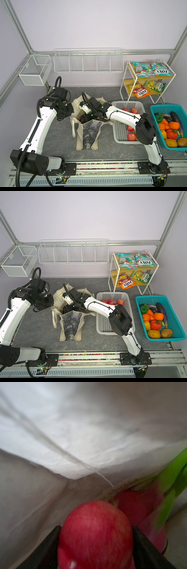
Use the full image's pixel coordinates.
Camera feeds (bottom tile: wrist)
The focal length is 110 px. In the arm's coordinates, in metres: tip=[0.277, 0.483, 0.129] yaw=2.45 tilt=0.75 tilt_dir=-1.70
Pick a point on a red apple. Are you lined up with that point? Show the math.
Red apple: pixel (95, 540)
Spot straight below the gripper: (94, 532)
Gap right in the picture ≈ 0.013 m
Gap up in the picture ≈ 0.006 m (as if seen from straight overhead; perspective puts the point's pixel below the landing spot)
Picture right, in the arm's axes = (cos(yaw), sin(yaw)) = (cos(2.45), sin(2.45)) = (-0.770, 0.638)
Picture up, in the arm's axes = (-sin(yaw), cos(yaw)) = (-0.638, -0.770)
Move = gap right * picture right + gap up * picture up = 0.013 * (-0.770, 0.638) + 0.006 * (-0.638, -0.770) = (-0.014, 0.004) m
Goal = tip + move = (0.277, 0.483) + (-0.014, 0.004) = (0.263, 0.487) m
Length of the move = sqrt((-0.014)^2 + 0.004^2) = 0.015 m
Lined up (within 0.02 m)? 0.015 < 0.02, so yes
